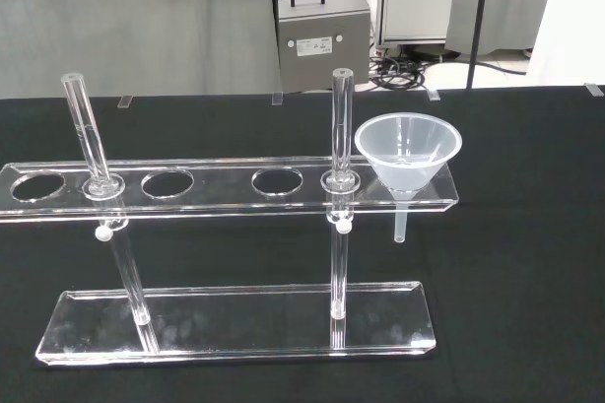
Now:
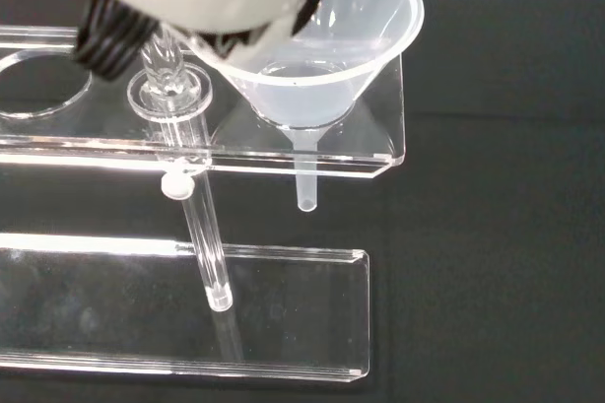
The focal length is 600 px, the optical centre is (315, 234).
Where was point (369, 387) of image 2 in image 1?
[437, 355]
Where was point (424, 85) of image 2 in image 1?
hidden
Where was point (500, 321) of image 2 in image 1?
[508, 315]
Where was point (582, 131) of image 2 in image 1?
[541, 207]
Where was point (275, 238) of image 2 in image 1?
[360, 280]
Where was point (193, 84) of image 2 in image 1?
[351, 177]
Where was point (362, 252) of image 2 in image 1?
[417, 283]
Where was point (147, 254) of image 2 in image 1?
[283, 294]
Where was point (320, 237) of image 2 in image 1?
[388, 278]
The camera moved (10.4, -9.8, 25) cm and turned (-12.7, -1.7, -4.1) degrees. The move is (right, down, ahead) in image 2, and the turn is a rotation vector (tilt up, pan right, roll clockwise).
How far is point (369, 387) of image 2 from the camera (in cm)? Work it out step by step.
Same point in image 1: (437, 355)
Lens distortion: small
Without the rotation = (437, 355) rotated by (12.7, 1.7, 4.1) degrees = (449, 230)
Shift in y = 230 - 387 = -157 px
Pixels from centre = 230 - 234 = -4 px
Depth = (focal length · move down - pixels from centre · move ahead) / shift = (600 · (-9.8) - (-4) · 25) / (-157) = (-5880 - (-100)) / (-157) = -5780 / (-157) = 36.8 cm
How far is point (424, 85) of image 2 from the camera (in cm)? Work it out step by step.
Same point in image 1: hidden, so can't triangulate
Estimated depth ≈ 54.0 cm
